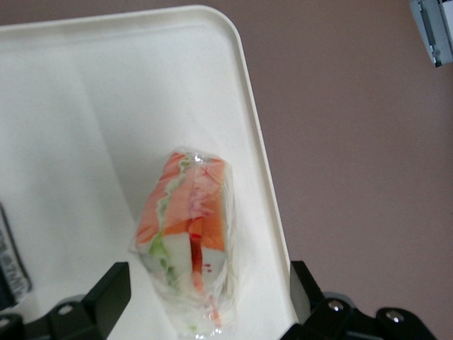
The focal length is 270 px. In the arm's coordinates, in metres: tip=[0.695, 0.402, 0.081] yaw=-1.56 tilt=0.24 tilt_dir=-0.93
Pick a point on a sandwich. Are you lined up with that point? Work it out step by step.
Sandwich: at (187, 244)
Going straight down, the gripper lands at: (212, 264)
Error right in the picture ≈ -0.015 m
Error up in the picture ≈ 0.019 m
Picture right, in the arm's axes = (cos(yaw), sin(yaw)) = (cos(-1.56), sin(-1.56)) = (0.011, -1.000)
Picture up, in the arm's axes = (-sin(yaw), cos(yaw)) = (1.000, 0.011)
Move = error right * picture right + error up * picture up = -0.015 * (0.011, -1.000) + 0.019 * (1.000, 0.011) = (0.019, 0.015) m
Goal = tip + move = (0.695, 0.402) + (0.019, 0.015) = (0.714, 0.417) m
Distance to move = sqrt(0.019^2 + 0.015^2) = 0.024 m
Lined up (within 0.02 m)? 0.024 >= 0.02, so no
